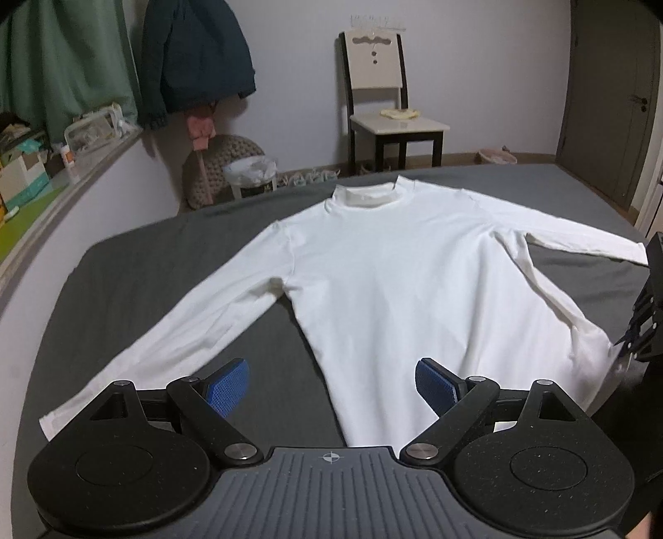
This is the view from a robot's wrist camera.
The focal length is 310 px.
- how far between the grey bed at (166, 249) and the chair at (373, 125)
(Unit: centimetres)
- 121 cm
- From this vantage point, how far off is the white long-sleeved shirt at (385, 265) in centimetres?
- 47 cm
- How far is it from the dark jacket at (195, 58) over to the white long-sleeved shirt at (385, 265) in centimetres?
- 116 cm
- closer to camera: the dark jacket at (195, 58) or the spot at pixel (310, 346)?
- the spot at pixel (310, 346)
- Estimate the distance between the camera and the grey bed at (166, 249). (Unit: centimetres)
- 55 cm
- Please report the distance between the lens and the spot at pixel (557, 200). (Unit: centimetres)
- 65 cm
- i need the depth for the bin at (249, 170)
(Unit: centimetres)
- 137 cm
